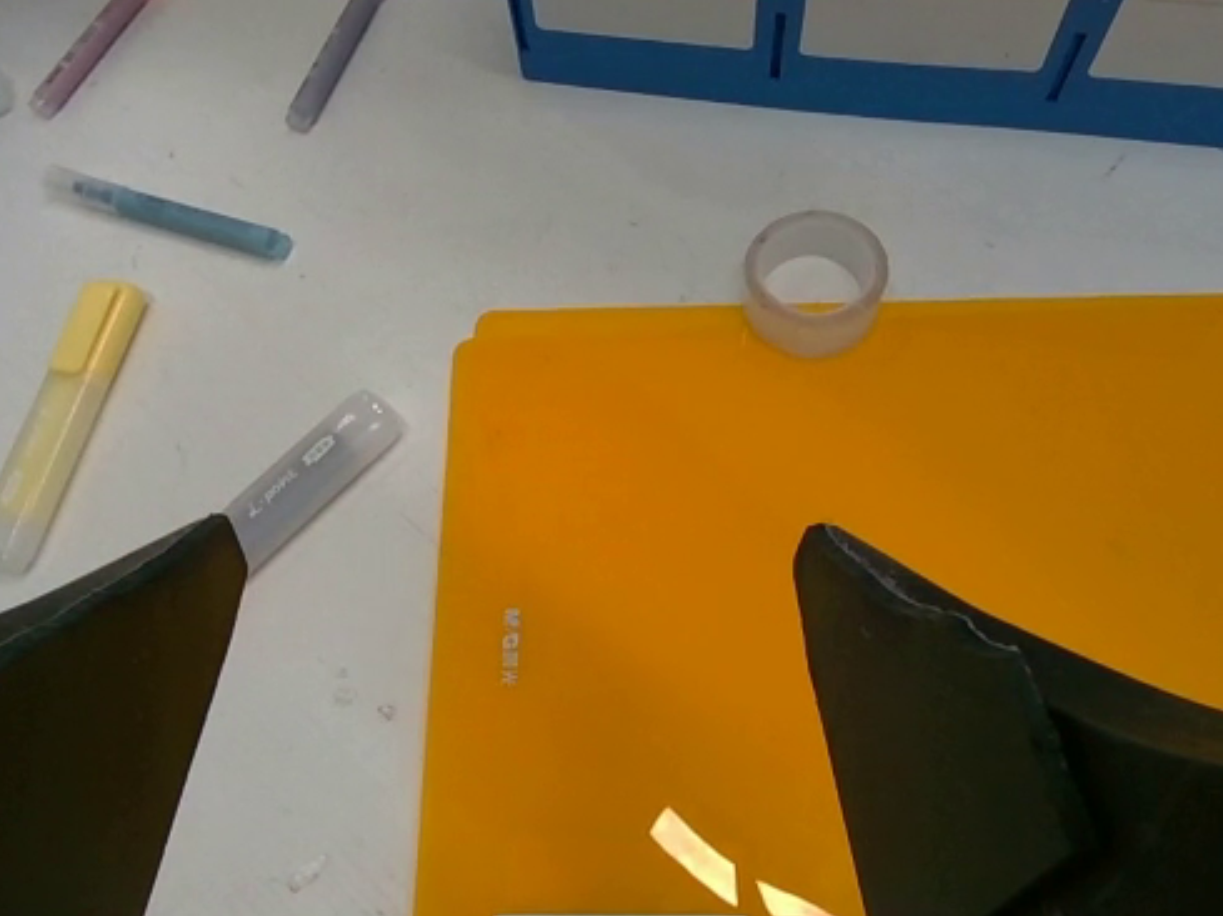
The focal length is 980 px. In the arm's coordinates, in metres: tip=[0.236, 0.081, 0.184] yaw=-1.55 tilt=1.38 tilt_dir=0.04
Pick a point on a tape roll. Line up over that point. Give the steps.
Tape roll: at (816, 234)
Going straight down, the gripper lands at: (589, 748)
Gap right in the image ≈ 0.086 m
Gap up in the image ≈ 0.178 m
Image right, in the arm's axes = (cos(yaw), sin(yaw)) = (cos(-1.55), sin(-1.55)) = (0.021, -1.000)
Image up, in the arm's axes = (-sin(yaw), cos(yaw)) = (1.000, 0.021)
Move = gap right · image right + gap up · image up = 0.086 · (0.021, -1.000) + 0.178 · (1.000, 0.021) = (0.180, -0.082) m
Goal = tip + move = (0.236, 0.081) + (0.180, -0.082) = (0.416, -0.001) m
Distance to move = √(0.180² + (-0.082)²) = 0.198 m
Already lined up (within 0.02 m)? 0.198 ≥ 0.02, so no
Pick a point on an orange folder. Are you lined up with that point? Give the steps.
Orange folder: at (1076, 461)
Going straight down, the gripper lands at: (589, 748)
Gap right in the image ≈ 0.161 m
Gap up in the image ≈ 0.088 m
Image right, in the arm's axes = (cos(yaw), sin(yaw)) = (cos(-1.55), sin(-1.55)) = (0.021, -1.000)
Image up, in the arm's axes = (-sin(yaw), cos(yaw)) = (1.000, 0.021)
Move = gap right · image right + gap up · image up = 0.161 · (0.021, -1.000) + 0.088 · (1.000, 0.021) = (0.091, -0.159) m
Goal = tip + move = (0.236, 0.081) + (0.091, -0.159) = (0.327, -0.078) m
Distance to move = √(0.091² + (-0.159)²) = 0.183 m
Lined up (within 0.02 m)? 0.183 ≥ 0.02, so no
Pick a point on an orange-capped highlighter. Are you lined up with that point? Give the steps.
Orange-capped highlighter: at (111, 309)
Going straight down, the gripper lands at: (589, 748)
Gap right in the image ≈ -0.183 m
Gap up in the image ≈ 0.165 m
Image right, in the arm's axes = (cos(yaw), sin(yaw)) = (cos(-1.55), sin(-1.55)) = (0.021, -1.000)
Image up, in the arm's axes = (-sin(yaw), cos(yaw)) = (1.000, 0.021)
Move = gap right · image right + gap up · image up = -0.183 · (0.021, -1.000) + 0.165 · (1.000, 0.021) = (0.161, 0.186) m
Goal = tip + move = (0.236, 0.081) + (0.161, 0.186) = (0.397, 0.267) m
Distance to move = √(0.161² + 0.186²) = 0.246 m
Lined up (within 0.02 m)? 0.246 ≥ 0.02, so no
